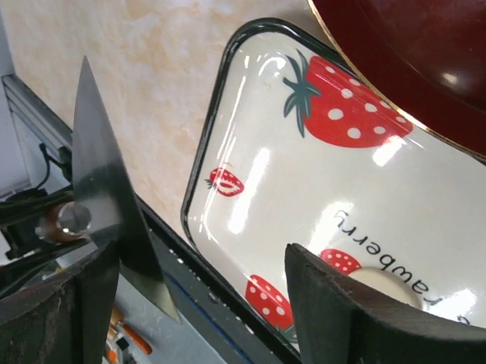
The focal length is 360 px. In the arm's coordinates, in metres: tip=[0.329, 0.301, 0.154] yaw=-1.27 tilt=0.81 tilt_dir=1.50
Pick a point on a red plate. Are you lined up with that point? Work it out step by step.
Red plate: pixel (455, 67)
Going straight down, the gripper lands at: (348, 149)
Error right in the image ≈ 0.041 m
Error up in the image ≈ 0.059 m
Image right, in the arm's axes = (cos(yaw), sin(yaw)) = (cos(-1.27), sin(-1.27)) = (0.296, -0.955)
Image up, in the arm's axes = (-sin(yaw), cos(yaw)) = (0.955, 0.296)
Move = error right × image right + error up × image up = 0.041 × (0.296, -0.955) + 0.059 × (0.955, 0.296) = (0.068, -0.022) m
Target = tip + move = (0.329, 0.301) + (0.068, -0.022) = (0.397, 0.279) m
Length of the move = √(0.068² + (-0.022)²) = 0.071 m
Lined up (within 0.02 m)? 0.071 ≥ 0.02, so no
